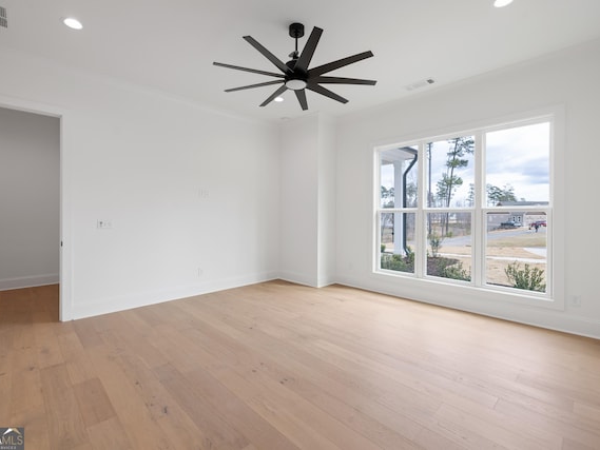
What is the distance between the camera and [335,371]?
2.45m

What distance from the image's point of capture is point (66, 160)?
11.4 ft

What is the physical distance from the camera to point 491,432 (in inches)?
70.0

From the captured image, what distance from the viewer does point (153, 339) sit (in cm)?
301

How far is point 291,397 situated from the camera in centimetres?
209

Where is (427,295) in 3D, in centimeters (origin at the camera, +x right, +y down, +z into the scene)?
(184, 102, 437)

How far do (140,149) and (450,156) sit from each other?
4.32 metres

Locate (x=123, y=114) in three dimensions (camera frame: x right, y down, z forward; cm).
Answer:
(-231, -145, 389)

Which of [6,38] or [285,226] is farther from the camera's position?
[285,226]

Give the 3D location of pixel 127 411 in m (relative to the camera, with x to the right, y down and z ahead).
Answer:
(-1.12, 1.20, 1.91)

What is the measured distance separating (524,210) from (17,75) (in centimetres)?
593

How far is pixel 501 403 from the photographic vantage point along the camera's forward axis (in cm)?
206

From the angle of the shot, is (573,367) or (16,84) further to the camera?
(16,84)

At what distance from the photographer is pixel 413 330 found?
3327 mm

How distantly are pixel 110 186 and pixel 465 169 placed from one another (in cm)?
473

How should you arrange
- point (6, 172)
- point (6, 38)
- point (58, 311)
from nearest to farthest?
point (6, 38) < point (58, 311) < point (6, 172)

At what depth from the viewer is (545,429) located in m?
1.81

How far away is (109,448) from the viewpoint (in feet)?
5.26

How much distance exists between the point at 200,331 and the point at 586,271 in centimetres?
413

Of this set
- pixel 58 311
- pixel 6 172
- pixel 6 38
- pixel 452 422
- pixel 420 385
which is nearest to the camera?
pixel 452 422

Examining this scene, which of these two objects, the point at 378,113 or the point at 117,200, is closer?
the point at 117,200

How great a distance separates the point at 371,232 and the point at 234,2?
367cm

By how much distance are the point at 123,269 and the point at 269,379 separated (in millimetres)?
2728
